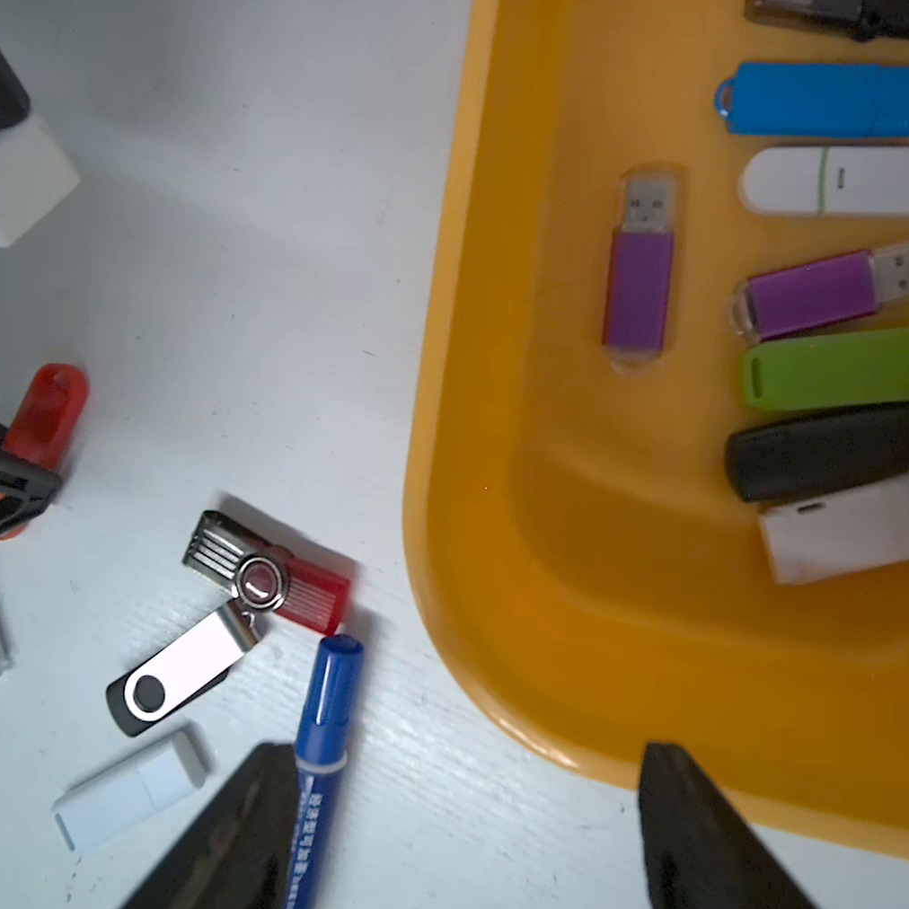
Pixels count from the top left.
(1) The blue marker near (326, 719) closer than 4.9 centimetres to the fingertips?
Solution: No.
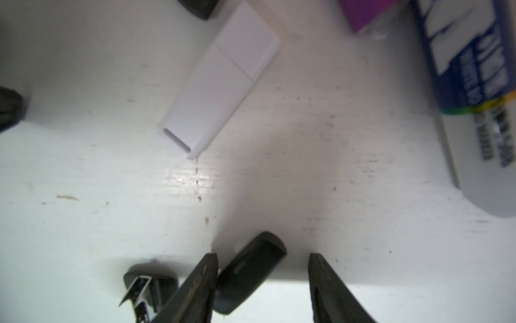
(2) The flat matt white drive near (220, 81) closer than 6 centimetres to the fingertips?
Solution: No.
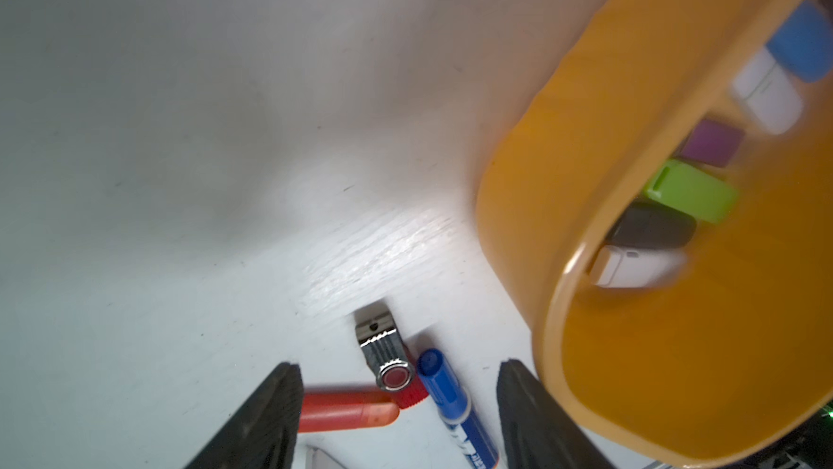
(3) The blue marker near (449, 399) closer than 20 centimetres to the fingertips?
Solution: Yes.
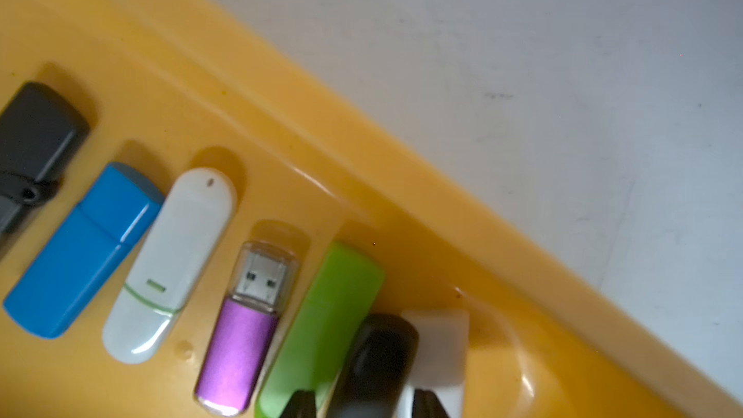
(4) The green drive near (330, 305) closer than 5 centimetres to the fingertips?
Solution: Yes.
